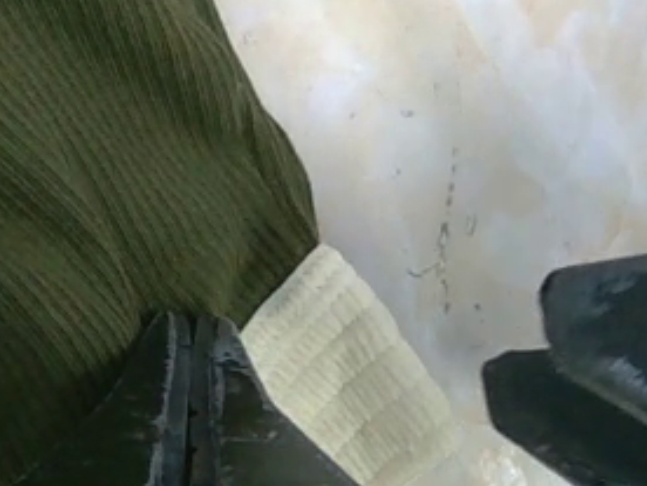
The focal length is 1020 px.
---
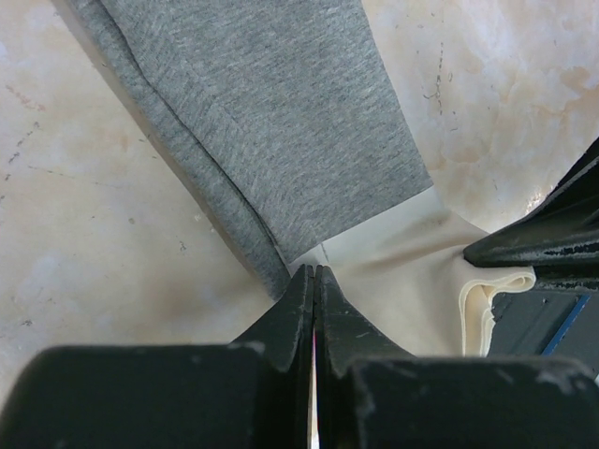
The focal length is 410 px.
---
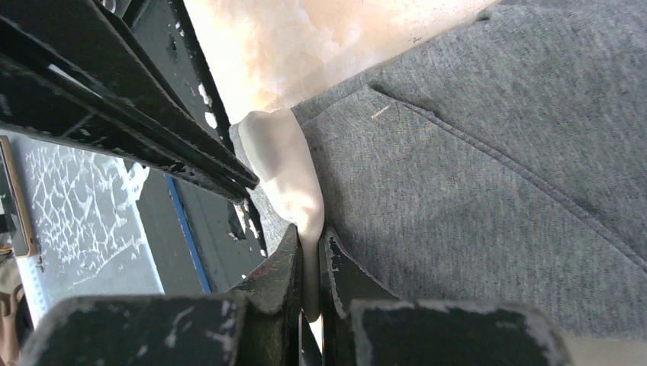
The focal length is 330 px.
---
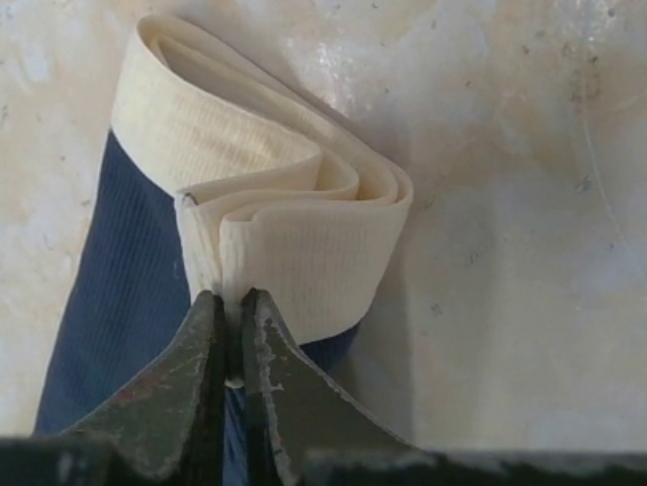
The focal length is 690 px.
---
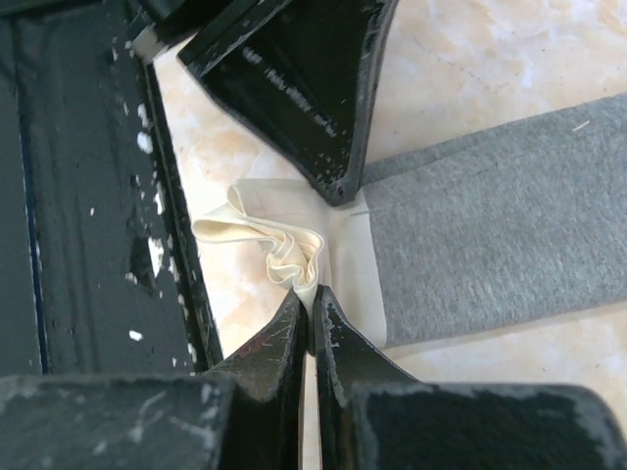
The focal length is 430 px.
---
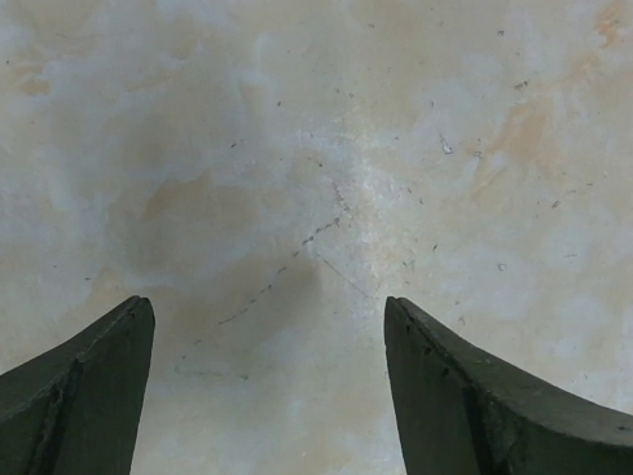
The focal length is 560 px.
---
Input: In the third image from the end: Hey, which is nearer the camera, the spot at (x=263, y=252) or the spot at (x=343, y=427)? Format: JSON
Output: {"result": "spot at (x=343, y=427)"}
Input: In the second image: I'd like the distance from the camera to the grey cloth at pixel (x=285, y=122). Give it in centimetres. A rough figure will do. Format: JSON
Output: {"result_cm": 15}
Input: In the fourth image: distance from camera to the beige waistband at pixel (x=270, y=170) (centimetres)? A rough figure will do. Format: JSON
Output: {"result_cm": 17}
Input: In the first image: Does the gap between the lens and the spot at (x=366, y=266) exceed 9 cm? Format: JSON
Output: {"result": true}
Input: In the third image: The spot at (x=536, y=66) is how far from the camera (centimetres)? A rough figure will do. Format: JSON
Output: {"result_cm": 10}
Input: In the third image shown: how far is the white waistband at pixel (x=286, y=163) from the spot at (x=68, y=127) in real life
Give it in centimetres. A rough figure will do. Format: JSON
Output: {"result_cm": 7}
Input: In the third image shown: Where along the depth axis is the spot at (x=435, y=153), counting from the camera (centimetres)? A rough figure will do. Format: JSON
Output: {"result_cm": 12}
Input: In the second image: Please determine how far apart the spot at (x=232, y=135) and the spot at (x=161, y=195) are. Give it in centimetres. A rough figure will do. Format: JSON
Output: {"result_cm": 3}
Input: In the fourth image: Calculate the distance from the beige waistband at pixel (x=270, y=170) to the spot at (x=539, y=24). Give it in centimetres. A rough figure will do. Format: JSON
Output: {"result_cm": 7}
